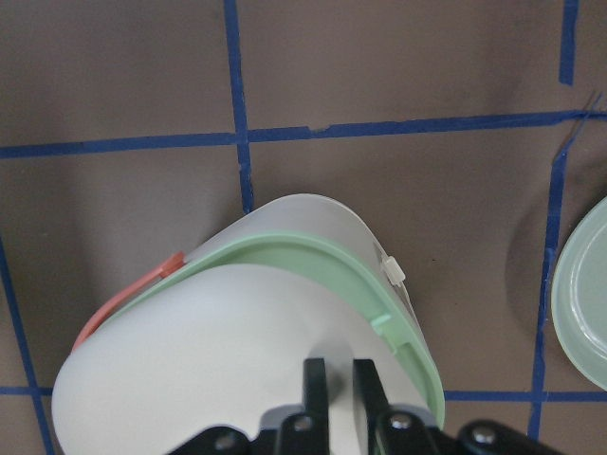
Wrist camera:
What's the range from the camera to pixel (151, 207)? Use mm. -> Close to 377 mm.
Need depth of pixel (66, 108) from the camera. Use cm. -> It's 36.0 cm away.
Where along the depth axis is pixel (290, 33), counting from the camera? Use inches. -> Roughly 12.9 in.
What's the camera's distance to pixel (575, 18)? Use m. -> The camera is 0.307 m from pixel (575, 18).
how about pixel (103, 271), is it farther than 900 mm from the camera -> No.
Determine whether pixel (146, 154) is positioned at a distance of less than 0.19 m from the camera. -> No.
